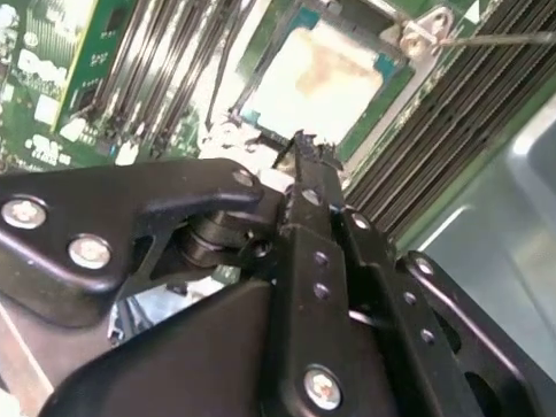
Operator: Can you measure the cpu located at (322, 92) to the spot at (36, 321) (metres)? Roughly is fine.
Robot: 0.14
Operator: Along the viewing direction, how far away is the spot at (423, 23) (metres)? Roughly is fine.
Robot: 0.17
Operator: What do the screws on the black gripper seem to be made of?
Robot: The screws seem to be made of shiny metal.
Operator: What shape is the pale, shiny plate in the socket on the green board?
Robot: The plate is roughly square.
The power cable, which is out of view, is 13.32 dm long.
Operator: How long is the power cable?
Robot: The power cable is 13.32 dm long.
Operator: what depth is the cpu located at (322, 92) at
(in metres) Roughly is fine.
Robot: 0.18
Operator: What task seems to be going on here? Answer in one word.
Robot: Repair
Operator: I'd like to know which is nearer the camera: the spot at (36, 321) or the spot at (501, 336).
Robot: spot at (36, 321)
